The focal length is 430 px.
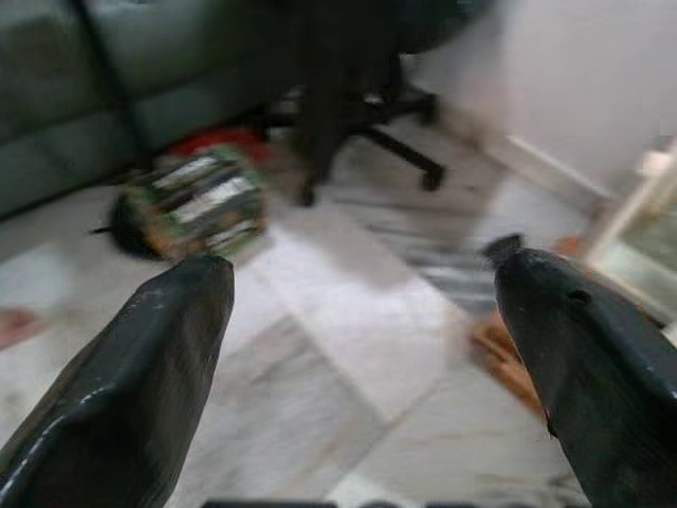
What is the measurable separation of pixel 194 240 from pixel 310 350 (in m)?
0.326

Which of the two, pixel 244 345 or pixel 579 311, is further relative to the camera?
pixel 244 345

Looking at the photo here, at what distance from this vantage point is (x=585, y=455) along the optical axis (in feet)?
0.234

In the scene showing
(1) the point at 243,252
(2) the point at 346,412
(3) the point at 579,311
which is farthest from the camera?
(1) the point at 243,252

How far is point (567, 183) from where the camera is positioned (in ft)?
3.711

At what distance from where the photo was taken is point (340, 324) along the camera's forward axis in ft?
2.956

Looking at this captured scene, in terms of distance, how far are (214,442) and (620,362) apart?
0.798 m

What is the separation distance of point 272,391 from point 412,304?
343 mm

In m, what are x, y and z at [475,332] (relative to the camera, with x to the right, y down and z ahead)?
(0.261, 0.154, 0.843)

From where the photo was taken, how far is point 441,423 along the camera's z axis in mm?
777

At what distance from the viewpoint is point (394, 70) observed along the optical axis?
2.735 feet

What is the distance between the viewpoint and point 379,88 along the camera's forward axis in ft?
2.635

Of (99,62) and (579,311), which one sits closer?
(579,311)

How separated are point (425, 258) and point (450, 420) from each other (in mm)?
378

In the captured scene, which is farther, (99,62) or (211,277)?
(99,62)

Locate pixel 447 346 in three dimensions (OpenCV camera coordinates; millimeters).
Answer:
(215, 187, 875)

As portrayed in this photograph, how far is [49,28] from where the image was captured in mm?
799

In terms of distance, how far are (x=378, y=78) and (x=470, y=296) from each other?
1.638 ft

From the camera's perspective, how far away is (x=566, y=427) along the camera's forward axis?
0.248 ft

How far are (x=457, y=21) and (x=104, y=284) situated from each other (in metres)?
0.919

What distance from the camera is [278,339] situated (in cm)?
87.3

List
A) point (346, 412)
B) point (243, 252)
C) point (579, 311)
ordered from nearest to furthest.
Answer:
point (579, 311)
point (346, 412)
point (243, 252)

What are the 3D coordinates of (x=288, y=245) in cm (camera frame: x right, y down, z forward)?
(-12.7, -2.2, 102.7)
